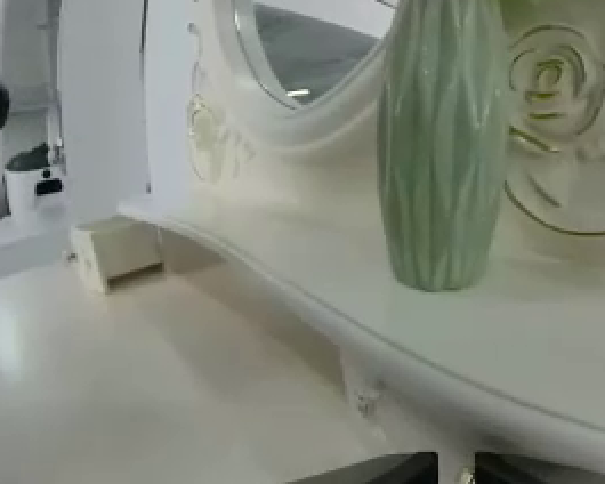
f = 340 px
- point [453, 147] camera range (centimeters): 10.4
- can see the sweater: no
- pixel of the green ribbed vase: [439, 133]
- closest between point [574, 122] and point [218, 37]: point [574, 122]
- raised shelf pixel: [594, 350]
